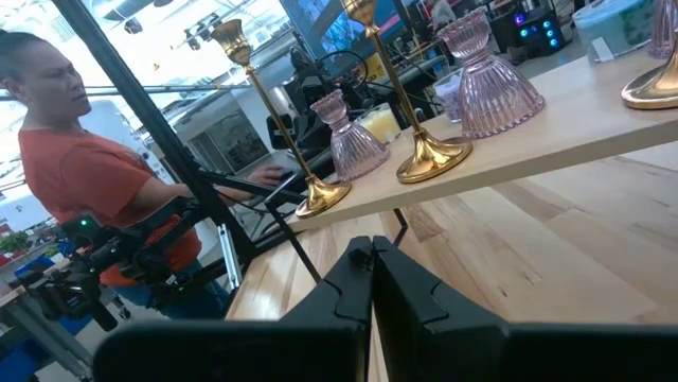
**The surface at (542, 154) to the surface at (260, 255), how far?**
About 27.5 inches apart.

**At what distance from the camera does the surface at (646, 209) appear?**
Around 12.6 inches.

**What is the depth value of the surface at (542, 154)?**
About 8.2 inches from the camera.

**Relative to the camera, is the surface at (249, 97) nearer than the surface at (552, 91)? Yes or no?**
no

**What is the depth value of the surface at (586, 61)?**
It's about 12.0 inches away.

